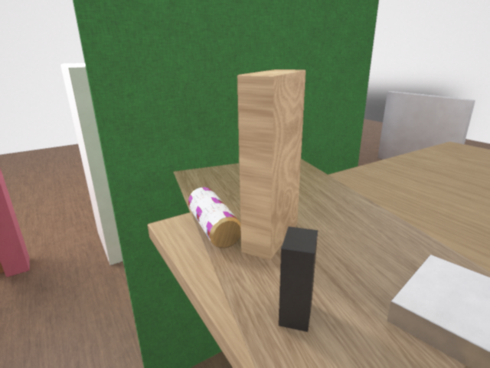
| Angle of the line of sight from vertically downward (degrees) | 67 |
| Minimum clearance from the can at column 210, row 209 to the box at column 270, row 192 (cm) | 0.9 |
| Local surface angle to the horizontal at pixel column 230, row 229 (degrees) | 90 |
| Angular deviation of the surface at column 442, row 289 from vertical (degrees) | 90 |
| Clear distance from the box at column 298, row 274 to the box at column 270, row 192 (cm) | 7.9 |
